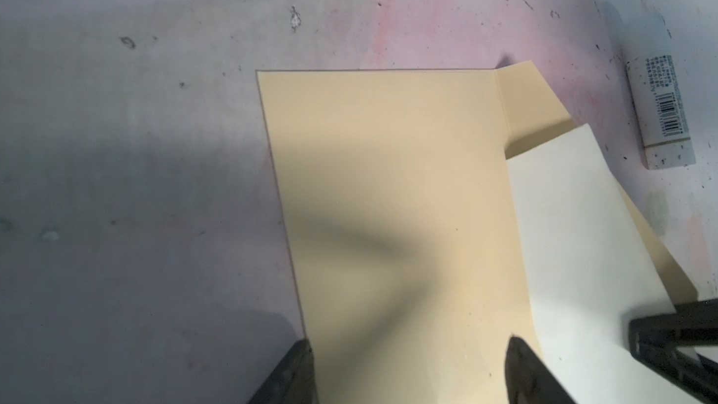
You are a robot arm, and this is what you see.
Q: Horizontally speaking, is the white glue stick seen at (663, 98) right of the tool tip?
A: yep
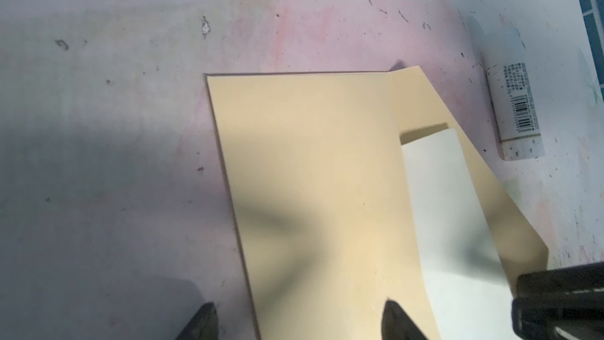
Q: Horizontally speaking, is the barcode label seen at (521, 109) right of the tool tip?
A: yep
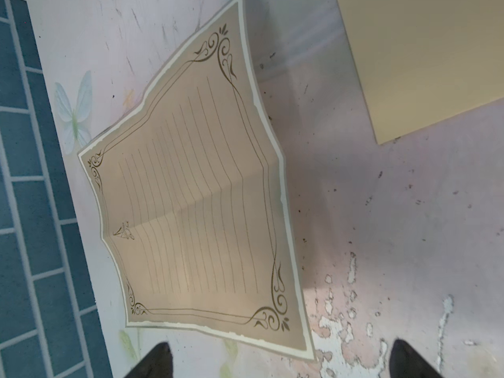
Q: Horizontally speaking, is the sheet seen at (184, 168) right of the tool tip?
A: nope
